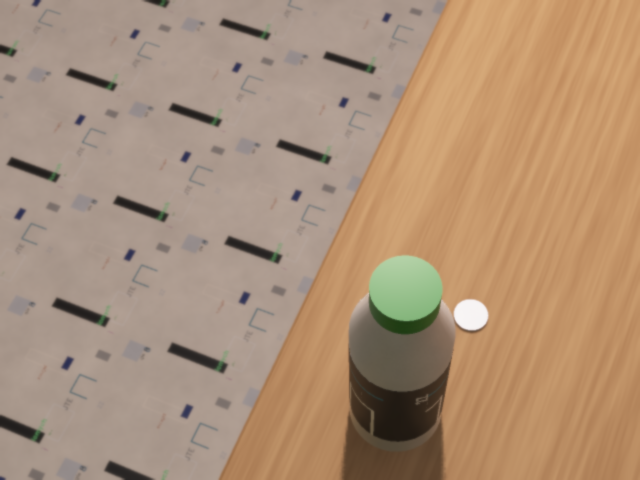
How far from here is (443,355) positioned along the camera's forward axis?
0.491 metres

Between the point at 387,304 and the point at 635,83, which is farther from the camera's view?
the point at 635,83

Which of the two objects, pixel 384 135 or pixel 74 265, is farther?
pixel 74 265

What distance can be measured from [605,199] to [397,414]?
0.650 feet

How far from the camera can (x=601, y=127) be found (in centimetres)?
66.4

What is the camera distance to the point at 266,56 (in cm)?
157.5

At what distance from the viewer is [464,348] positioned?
1.960 ft

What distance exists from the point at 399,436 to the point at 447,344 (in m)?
0.080

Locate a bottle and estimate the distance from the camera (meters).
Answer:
(400, 355), 0.480 meters

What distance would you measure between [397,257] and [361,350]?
1.85 inches

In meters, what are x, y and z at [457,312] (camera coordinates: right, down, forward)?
(0.073, 0.039, 0.605)

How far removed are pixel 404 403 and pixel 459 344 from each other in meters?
0.094

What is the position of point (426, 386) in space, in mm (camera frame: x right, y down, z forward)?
(47, 65, 502)

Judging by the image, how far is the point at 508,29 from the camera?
0.701m

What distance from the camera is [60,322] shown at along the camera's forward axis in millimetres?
1382

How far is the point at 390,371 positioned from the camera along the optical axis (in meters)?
0.487

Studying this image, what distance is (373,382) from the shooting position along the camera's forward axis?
0.502 metres

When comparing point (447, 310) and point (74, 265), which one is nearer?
point (447, 310)
